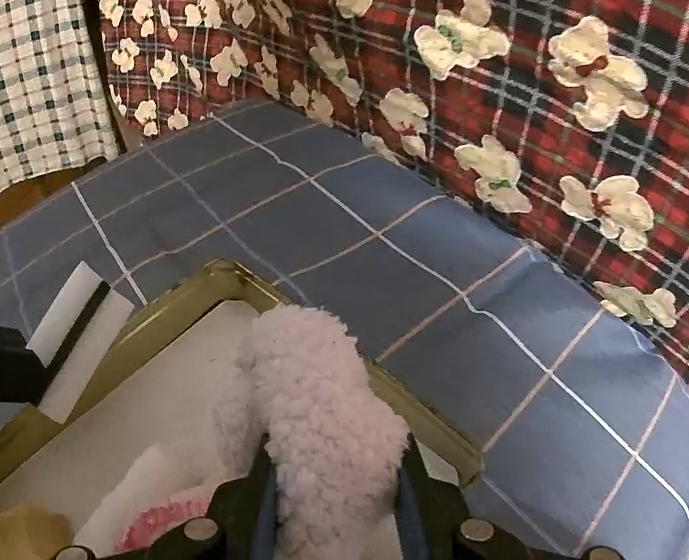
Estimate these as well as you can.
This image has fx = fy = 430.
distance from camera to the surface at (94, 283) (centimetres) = 14
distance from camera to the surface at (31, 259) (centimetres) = 32
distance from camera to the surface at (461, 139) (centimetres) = 34
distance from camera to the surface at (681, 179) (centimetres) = 21
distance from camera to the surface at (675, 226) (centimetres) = 23
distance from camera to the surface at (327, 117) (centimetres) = 48
